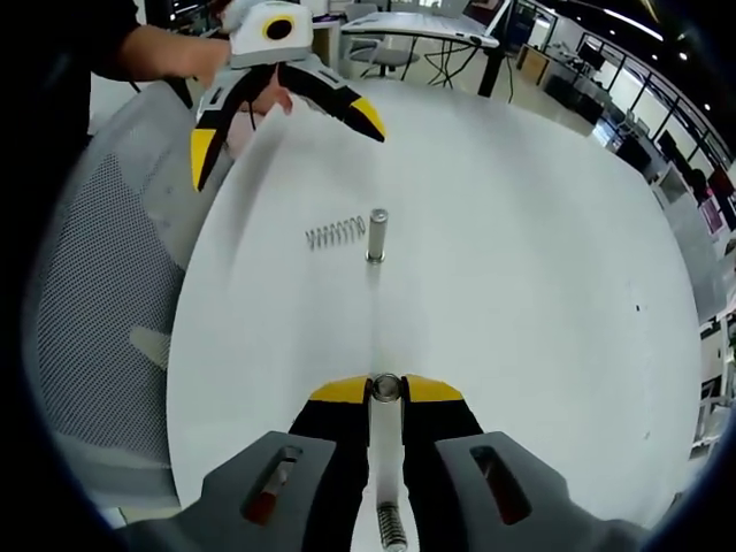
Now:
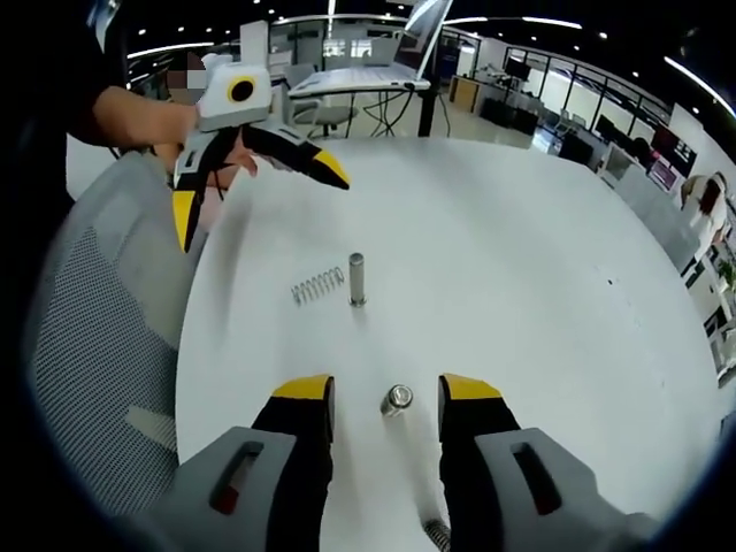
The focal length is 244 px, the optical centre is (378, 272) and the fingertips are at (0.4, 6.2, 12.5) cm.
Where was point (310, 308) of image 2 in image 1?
[323, 255]
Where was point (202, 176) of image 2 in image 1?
[227, 114]
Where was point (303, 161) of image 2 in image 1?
[339, 106]
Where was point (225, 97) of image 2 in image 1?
[260, 35]
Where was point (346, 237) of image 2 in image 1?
[376, 186]
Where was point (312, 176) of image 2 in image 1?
[346, 123]
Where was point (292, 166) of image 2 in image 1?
[327, 109]
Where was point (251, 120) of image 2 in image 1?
[288, 58]
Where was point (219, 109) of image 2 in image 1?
[252, 47]
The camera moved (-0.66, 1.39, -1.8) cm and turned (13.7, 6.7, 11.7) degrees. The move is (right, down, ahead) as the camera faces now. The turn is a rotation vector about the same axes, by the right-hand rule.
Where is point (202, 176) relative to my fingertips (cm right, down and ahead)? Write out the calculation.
Same point in image 1: (227, 114)
Lens distortion: too large to triangulate
Depth ≈ 15.2 cm
Right of the camera ≈ -14.5 cm
Down from the camera ≈ -7.9 cm
Offset = (right, down, depth) − fingertips = (-14.5, -7.9, 15.2) − (0.4, 6.2, 12.5) = (-14.9, -14.1, 2.7) cm
Between the fingers? no
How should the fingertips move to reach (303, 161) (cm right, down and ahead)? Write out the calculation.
Same point in image 1: (339, 106)
Lens distortion: too large to triangulate
Depth ≈ 21.1 cm
Right of the camera ≈ -7.3 cm
Down from the camera ≈ -10.7 cm
Offset = (right, down, depth) − fingertips = (-7.3, -10.7, 21.1) − (0.4, 6.2, 12.5) = (-7.7, -16.9, 8.6) cm
Between the fingers? no
